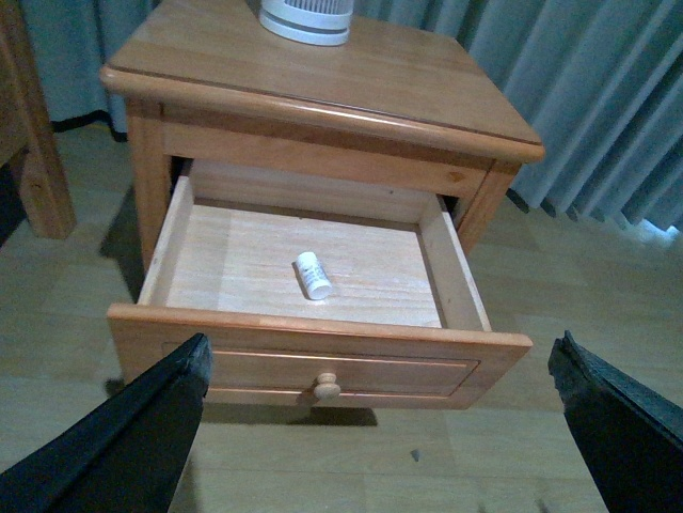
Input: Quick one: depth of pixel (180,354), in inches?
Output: 3.5
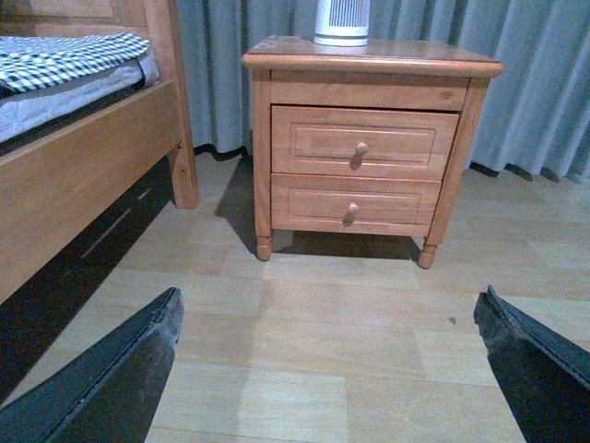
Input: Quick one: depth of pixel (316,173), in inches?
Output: 30.2
